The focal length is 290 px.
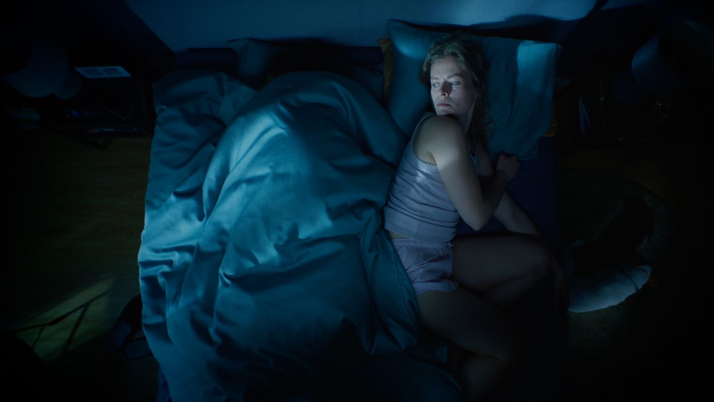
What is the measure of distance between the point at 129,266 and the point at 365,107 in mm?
1611

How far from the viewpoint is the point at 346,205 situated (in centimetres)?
106

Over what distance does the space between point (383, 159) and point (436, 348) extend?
76cm

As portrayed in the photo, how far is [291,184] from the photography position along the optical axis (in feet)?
3.26

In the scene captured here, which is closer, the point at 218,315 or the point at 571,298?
the point at 218,315

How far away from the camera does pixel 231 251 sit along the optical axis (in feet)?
3.12

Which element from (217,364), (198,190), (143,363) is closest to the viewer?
(217,364)

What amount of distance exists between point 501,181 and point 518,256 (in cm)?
30

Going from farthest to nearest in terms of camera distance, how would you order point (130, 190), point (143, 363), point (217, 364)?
point (130, 190) > point (143, 363) > point (217, 364)

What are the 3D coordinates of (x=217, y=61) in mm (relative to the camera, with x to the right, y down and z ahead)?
(-746, -744, 1558)

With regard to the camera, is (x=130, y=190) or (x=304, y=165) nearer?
(x=304, y=165)

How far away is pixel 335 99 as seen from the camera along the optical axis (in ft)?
3.79

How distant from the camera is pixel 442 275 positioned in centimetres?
109

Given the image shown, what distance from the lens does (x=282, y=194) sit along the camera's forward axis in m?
0.98

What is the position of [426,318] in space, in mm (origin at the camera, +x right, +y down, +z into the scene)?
(247, 417, 1040)

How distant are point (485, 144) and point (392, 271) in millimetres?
688

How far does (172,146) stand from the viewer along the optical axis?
1.26 meters

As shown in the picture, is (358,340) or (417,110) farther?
(417,110)

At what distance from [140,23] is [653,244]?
298 cm

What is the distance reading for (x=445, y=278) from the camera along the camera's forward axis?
1.10 m

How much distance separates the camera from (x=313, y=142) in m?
1.03

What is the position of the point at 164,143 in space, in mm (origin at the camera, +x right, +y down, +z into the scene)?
(-836, -252, 1271)

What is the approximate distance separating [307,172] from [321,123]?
0.21 m
